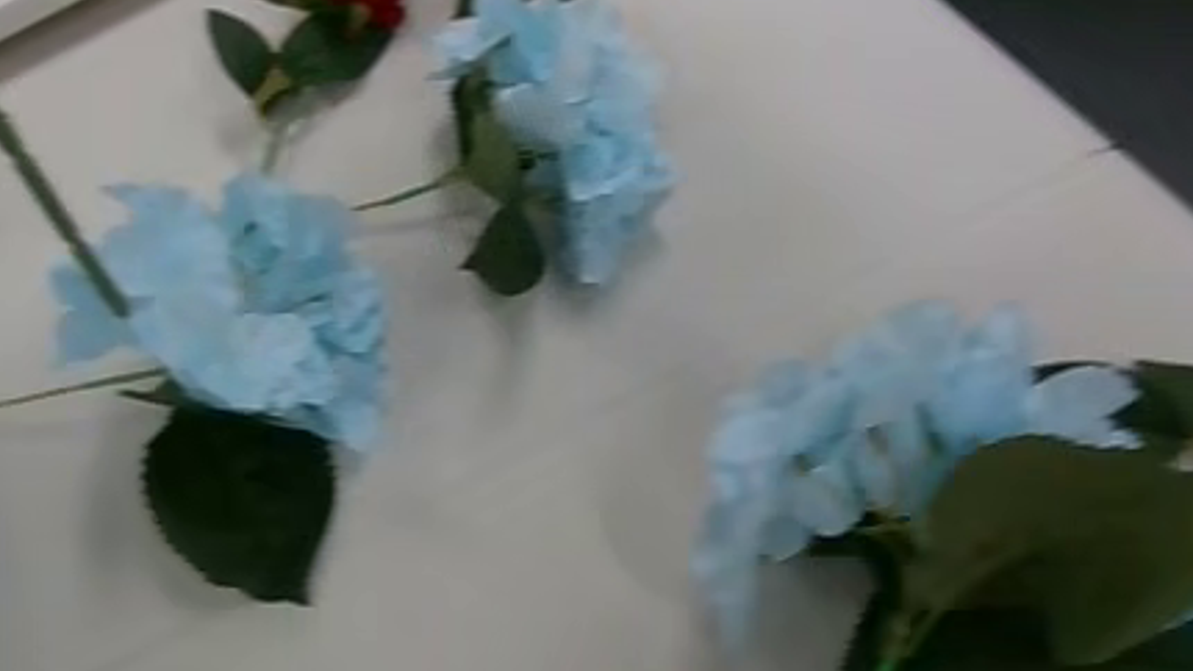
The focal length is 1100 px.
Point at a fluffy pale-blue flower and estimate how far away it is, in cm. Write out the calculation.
Position in the image: (270, 300)
Edges: (101, 250), (382, 336)
Size in pixels = √((382 - 101)² + (336 - 250)²) = 294 px
True size ≈ 13.3 cm
Distance from the camera = focal length · true size / size in pixels = 1100 · 13.3 / 294 = 49.8 cm
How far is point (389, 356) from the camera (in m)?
0.535
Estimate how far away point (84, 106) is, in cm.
70.4
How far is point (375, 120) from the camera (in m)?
0.627
